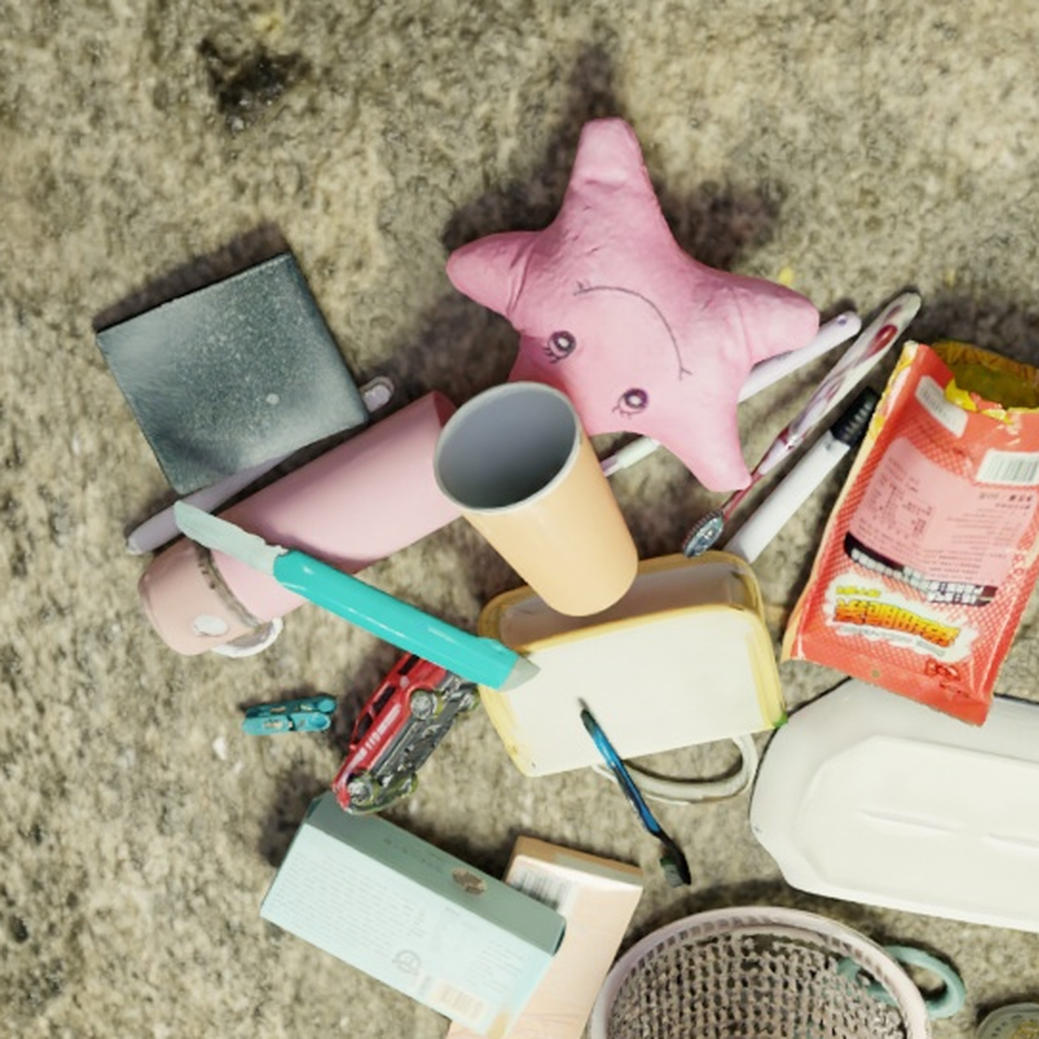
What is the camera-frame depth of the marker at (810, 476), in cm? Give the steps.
Edge pixels: (878, 394), (735, 555)
Real size across the view: about 12.0 cm
Size in pixels = sqrt((878 - 735)^2 + (555 - 394)^2) = 215 px
Focal length: about 1760 px
Distance = focal length * real size / size in pixels = 1760 * 12.0 / 215 = 98.2 cm
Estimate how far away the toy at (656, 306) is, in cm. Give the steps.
Edge pixels: (481, 237), (739, 488)
Real size across the view: about 18.7 cm
Size in pixels = sqrt((739 - 481)^2 + (488 - 237)^2) = 360 px
Distance = focal length * real size / size in pixels = 1760 * 18.7 / 360 = 91.4 cm
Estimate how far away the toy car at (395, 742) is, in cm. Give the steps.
Edge pixels: (444, 668), (345, 808)
Real size across the view: about 10.0 cm
Size in pixels = sqrt((444 - 345)^2 + (808 - 668)^2) = 171 px
Distance = focal length * real size / size in pixels = 1760 * 10.0 / 171 = 102.9 cm
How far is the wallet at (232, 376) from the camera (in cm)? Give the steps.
Edge pixels: (134, 418), (334, 335)
Real size across the view: about 11.4 cm
Size in pixels = sqrt((334 - 134)^2 + (418 - 335)^2) = 217 px
Distance = focal length * real size / size in pixels = 1760 * 11.4 / 217 = 92.5 cm
